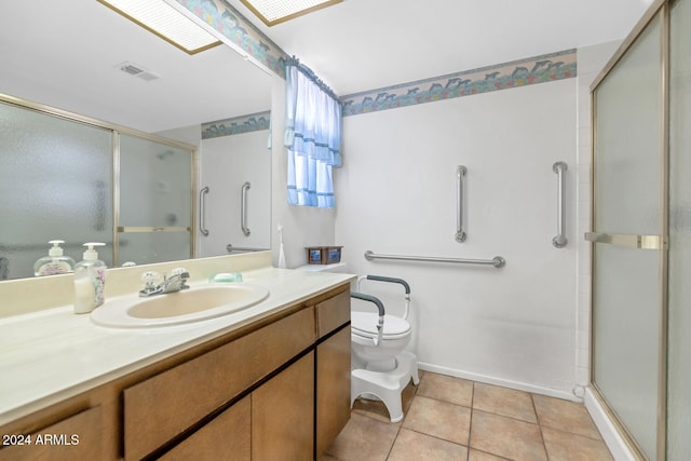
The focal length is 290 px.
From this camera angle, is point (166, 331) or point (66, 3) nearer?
point (166, 331)

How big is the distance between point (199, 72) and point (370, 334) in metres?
1.61

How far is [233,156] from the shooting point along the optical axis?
59.8 inches

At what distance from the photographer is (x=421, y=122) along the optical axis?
7.02ft

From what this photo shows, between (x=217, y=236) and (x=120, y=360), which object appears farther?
(x=217, y=236)

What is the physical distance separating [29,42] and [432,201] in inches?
80.9

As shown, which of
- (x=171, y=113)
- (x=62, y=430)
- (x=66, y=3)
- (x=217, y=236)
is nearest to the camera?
(x=62, y=430)

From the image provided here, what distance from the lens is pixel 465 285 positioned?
204 centimetres

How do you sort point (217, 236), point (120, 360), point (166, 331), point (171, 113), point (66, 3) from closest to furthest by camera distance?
point (120, 360) < point (166, 331) < point (66, 3) < point (171, 113) < point (217, 236)

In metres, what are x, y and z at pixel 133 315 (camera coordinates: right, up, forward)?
(-0.65, -0.26, 0.88)

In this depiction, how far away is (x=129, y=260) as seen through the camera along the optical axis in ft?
3.51

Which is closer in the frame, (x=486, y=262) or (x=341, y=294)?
(x=341, y=294)

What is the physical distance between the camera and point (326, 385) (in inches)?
47.6

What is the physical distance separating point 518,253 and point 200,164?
6.43 ft

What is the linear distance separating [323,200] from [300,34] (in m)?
1.05

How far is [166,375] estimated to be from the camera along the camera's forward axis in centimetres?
61

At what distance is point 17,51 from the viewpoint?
0.84 m

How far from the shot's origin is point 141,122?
3.68 feet

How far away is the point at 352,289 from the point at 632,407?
1.60 m

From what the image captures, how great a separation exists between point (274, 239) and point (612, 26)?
227cm

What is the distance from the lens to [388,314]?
7.32ft

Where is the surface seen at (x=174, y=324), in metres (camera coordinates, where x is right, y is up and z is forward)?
(-0.43, -0.23, 0.71)

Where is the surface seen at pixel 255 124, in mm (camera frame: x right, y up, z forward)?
(-518, 608, 1645)
